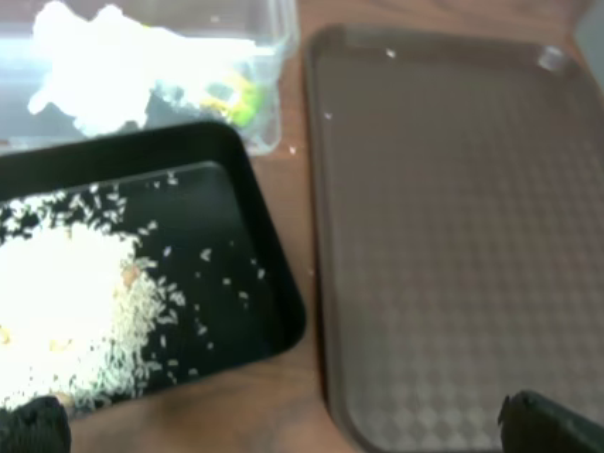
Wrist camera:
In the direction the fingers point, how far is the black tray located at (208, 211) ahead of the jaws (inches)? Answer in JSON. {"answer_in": 10}
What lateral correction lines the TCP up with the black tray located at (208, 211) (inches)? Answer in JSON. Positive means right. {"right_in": -2}
